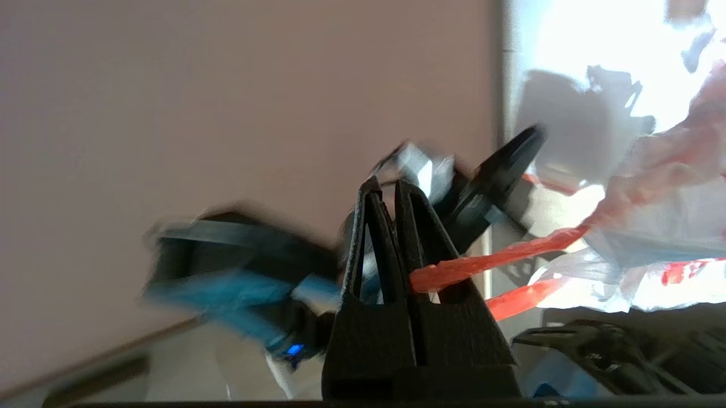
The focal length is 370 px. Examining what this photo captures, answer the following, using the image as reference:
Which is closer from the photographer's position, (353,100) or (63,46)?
(63,46)

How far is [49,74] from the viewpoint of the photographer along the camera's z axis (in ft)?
1.580

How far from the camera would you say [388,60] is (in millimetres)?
678

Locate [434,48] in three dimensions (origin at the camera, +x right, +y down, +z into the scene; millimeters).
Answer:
(138, -308, 708)

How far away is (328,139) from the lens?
2.230 ft

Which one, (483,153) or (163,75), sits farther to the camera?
(483,153)

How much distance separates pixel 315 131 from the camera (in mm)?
663

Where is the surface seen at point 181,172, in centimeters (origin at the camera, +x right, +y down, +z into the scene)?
(-29.6, -5.4, 59.0)

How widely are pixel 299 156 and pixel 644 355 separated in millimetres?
638

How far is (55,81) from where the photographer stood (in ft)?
1.597

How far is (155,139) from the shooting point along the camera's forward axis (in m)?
0.559

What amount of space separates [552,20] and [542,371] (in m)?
0.593

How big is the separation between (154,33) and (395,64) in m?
0.397

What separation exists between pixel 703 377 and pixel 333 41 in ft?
2.457

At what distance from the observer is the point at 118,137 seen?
0.538 metres

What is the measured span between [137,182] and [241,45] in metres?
0.269

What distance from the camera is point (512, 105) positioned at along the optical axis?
2.717 ft

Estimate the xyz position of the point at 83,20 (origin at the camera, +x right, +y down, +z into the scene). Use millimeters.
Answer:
(-370, -245, 476)

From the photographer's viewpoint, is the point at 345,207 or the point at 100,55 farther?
the point at 345,207

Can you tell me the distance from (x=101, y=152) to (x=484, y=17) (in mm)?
728

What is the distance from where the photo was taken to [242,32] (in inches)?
22.10
